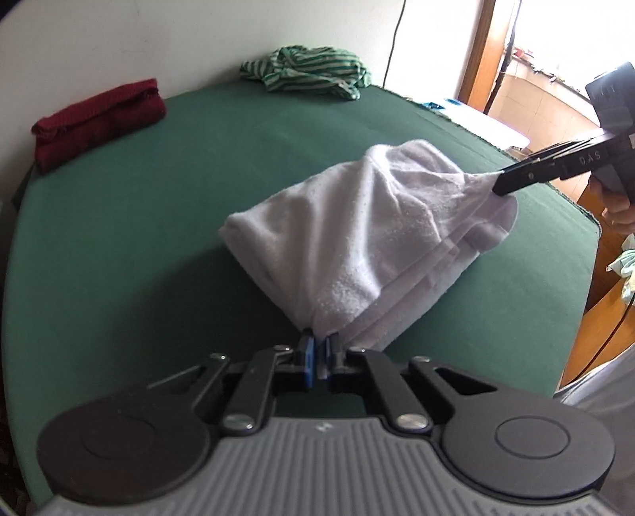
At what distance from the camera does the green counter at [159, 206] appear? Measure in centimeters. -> 27.1 centimeters
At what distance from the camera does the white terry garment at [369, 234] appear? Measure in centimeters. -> 18.2 centimeters
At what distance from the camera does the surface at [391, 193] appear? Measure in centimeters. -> 19.9 centimeters
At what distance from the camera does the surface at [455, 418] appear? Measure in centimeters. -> 6.0 centimeters
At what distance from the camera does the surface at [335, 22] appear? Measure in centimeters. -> 63.1 centimeters
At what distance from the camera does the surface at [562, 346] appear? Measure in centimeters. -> 20.3 centimeters
